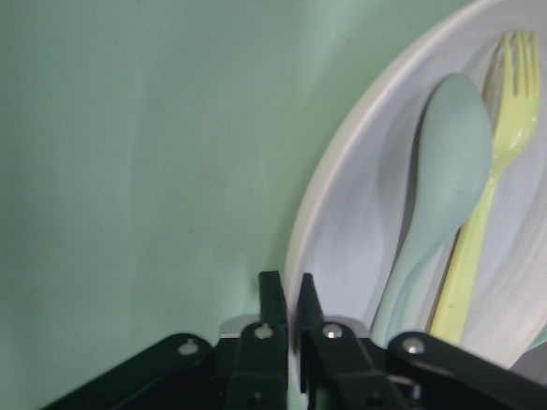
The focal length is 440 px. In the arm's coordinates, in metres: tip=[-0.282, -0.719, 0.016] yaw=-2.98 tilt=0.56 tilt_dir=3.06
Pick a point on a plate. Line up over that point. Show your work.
Plate: pixel (350, 226)
Spot straight below the gripper: (264, 282)
Offset right in the picture ≈ 0.034 m
Offset up in the picture ≈ 0.021 m
Picture right, in the arm's axes = (cos(yaw), sin(yaw)) = (cos(-2.98), sin(-2.98)) = (-0.987, -0.161)
Picture up, in the arm's axes = (-sin(yaw), cos(yaw)) = (0.161, -0.987)
Move = offset right * picture right + offset up * picture up = 0.034 * (-0.987, -0.161) + 0.021 * (0.161, -0.987) = (-0.030, -0.026) m
Target = tip + move = (-0.282, -0.719) + (-0.030, -0.026) = (-0.312, -0.745) m
Distance to move = sqrt((-0.030)^2 + (-0.026)^2) = 0.040 m
Already lined up (within 0.02 m)? 0.040 >= 0.02, so no
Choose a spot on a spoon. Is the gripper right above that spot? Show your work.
Spoon: pixel (456, 135)
Spot straight below the gripper: (264, 282)
Offset right in the picture ≈ 0.070 m
Offset up in the picture ≈ 0.054 m
Picture right, in the arm's axes = (cos(yaw), sin(yaw)) = (cos(-2.98), sin(-2.98)) = (-0.987, -0.161)
Picture up, in the arm's axes = (-sin(yaw), cos(yaw)) = (0.161, -0.987)
Move = offset right * picture right + offset up * picture up = 0.070 * (-0.987, -0.161) + 0.054 * (0.161, -0.987) = (-0.060, -0.065) m
Target = tip + move = (-0.282, -0.719) + (-0.060, -0.065) = (-0.342, -0.784) m
Distance to move = sqrt((-0.060)^2 + (-0.065)^2) = 0.088 m
Lined up (within 0.02 m)? 0.088 >= 0.02, so no
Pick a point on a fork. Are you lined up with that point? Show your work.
Fork: pixel (521, 88)
Spot straight below the gripper: (264, 282)
Offset right in the picture ≈ 0.101 m
Offset up in the picture ≈ 0.070 m
Picture right, in the arm's axes = (cos(yaw), sin(yaw)) = (cos(-2.98), sin(-2.98)) = (-0.987, -0.161)
Picture up, in the arm's axes = (-sin(yaw), cos(yaw)) = (0.161, -0.987)
Move = offset right * picture right + offset up * picture up = 0.101 * (-0.987, -0.161) + 0.070 * (0.161, -0.987) = (-0.088, -0.085) m
Target = tip + move = (-0.282, -0.719) + (-0.088, -0.085) = (-0.370, -0.804) m
Distance to move = sqrt((-0.088)^2 + (-0.085)^2) = 0.122 m
Lined up (within 0.02 m)? 0.122 >= 0.02, so no
